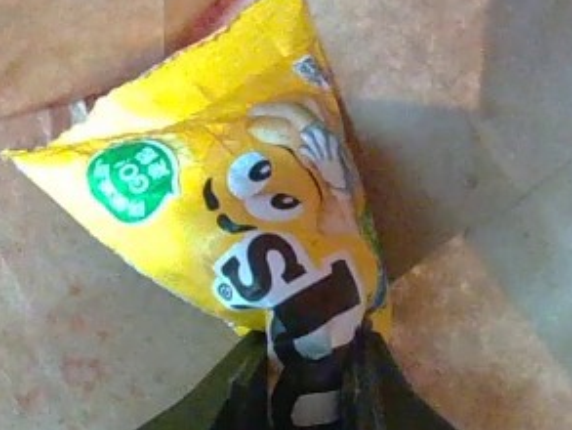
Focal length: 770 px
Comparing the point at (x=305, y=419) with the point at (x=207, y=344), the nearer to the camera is the point at (x=305, y=419).
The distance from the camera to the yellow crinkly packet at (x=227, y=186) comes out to 0.128 meters.
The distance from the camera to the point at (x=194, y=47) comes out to 0.146 meters.
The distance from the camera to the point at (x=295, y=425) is 0.125 meters.
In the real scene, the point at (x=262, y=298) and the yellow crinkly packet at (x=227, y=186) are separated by 0.019 meters, point to point.
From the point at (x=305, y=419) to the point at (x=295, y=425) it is 0.002 meters.
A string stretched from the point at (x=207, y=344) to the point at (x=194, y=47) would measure 0.062 meters.
